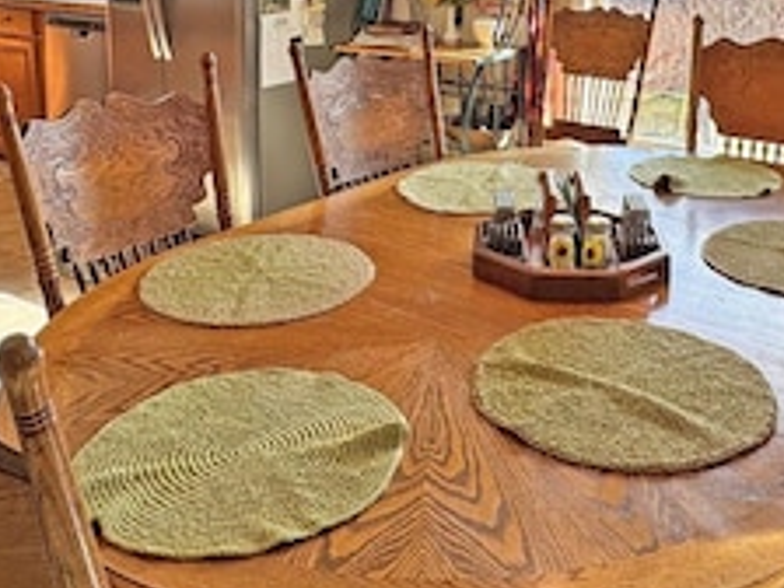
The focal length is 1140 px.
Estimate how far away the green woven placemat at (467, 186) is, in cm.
230.5
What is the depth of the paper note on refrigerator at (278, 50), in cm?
455.1
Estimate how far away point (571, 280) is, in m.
1.72
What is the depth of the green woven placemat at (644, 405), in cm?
135.6
